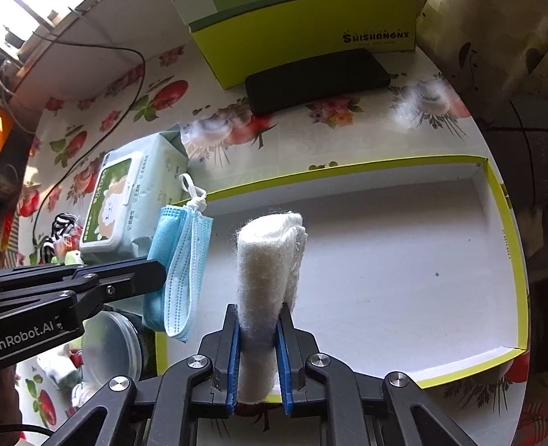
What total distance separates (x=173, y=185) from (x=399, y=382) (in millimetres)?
235

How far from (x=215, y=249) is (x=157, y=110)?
0.841ft

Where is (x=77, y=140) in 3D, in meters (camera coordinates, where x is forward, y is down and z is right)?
(0.396, -0.186, -0.403)

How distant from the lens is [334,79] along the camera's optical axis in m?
0.248

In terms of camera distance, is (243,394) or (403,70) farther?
(403,70)

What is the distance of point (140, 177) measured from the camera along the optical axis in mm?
195

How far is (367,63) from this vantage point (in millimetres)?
246

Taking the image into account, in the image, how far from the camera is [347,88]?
0.242 m

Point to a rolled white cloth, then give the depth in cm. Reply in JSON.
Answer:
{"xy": [265, 270], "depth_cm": 9.2}

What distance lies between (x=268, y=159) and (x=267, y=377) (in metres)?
0.189

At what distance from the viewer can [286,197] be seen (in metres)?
0.208

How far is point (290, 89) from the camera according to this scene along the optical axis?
0.845 feet

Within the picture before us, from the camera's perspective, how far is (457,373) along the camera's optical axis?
0.114m

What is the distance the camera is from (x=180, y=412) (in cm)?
5.1

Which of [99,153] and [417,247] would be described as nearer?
[417,247]

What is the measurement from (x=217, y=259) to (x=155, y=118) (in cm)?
24.8

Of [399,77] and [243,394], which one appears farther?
[399,77]

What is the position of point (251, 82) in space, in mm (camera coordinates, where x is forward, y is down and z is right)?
(280, -174, -24)
